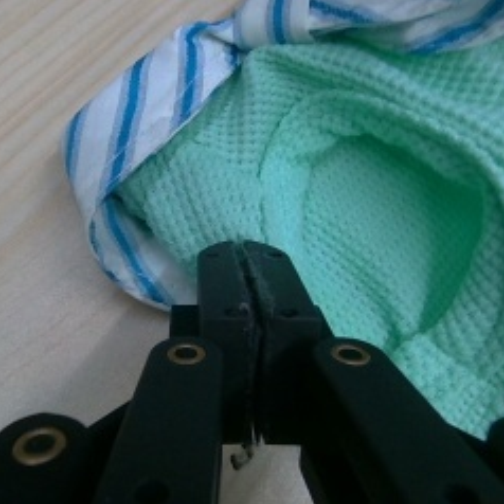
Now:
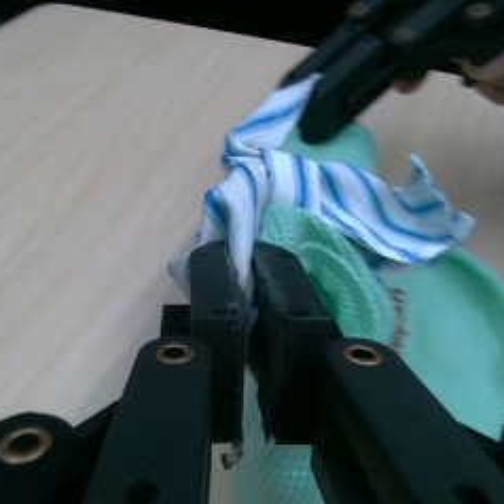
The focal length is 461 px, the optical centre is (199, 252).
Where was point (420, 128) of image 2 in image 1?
out of view
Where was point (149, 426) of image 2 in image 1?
on the gripper
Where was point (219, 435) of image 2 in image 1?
on the gripper
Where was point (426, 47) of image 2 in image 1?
moved
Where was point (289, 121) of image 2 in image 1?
moved
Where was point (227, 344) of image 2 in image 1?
on the gripper
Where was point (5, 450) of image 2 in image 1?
on the gripper
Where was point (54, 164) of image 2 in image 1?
out of view
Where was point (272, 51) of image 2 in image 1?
out of view
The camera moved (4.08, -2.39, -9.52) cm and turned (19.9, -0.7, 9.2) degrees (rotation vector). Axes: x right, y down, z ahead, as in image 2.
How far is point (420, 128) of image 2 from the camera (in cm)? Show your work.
Same point in image 1: out of view, so can't triangulate
Estimated depth ≈ 33.1 cm
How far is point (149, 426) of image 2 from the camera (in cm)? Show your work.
Same point in image 1: it moves with the camera, so can't triangulate
Estimated depth ≈ 5.7 cm
